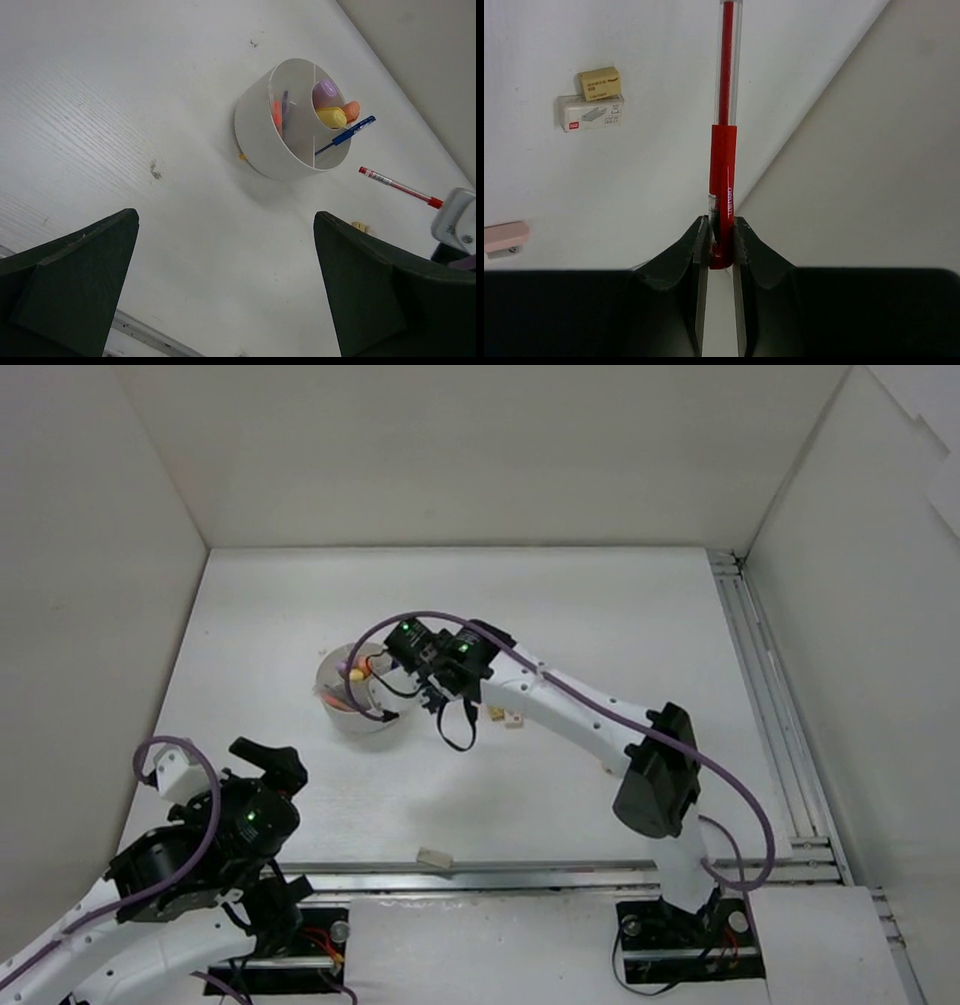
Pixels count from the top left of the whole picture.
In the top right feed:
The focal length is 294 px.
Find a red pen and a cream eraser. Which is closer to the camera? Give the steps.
Red pen: at (725, 127), depth ≈ 11.8 cm
Cream eraser: at (599, 80), depth ≈ 25.0 cm
Comparison: 11.8 < 25.0
Closer to the camera: red pen
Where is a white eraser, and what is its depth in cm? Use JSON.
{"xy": [591, 112], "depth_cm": 26.5}
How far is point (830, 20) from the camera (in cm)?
39.0
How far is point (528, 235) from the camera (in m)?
0.336
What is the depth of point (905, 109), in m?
0.460
